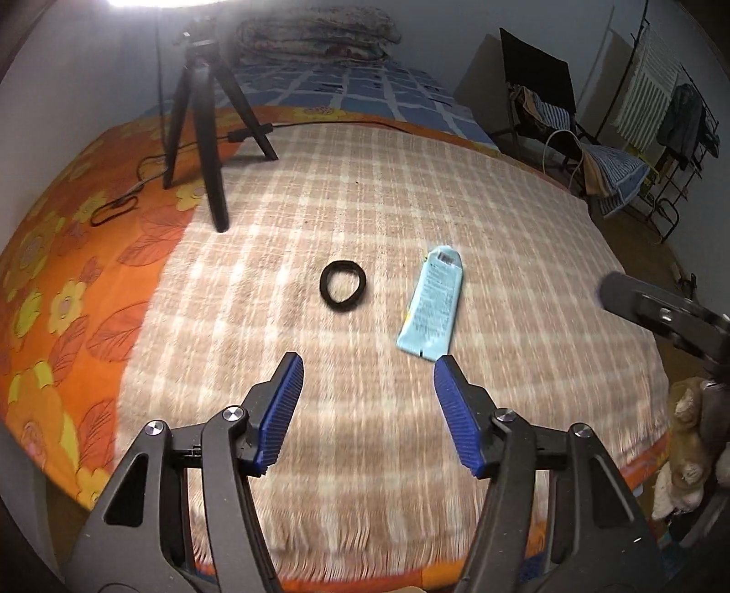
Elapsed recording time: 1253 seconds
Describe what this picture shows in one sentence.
A gripper with blue-padded jaws faces a checked cloth holding a black ring-shaped band, a light blue tube and a black tripod, with a bed, a chair and a drying rack in the background.
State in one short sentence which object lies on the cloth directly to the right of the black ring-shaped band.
A light blue tube lies to the right of the black band.
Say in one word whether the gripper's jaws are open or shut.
Open
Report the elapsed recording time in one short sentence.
The elapsed recording time is 1253 seconds.
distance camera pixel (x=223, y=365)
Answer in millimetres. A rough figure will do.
165 mm
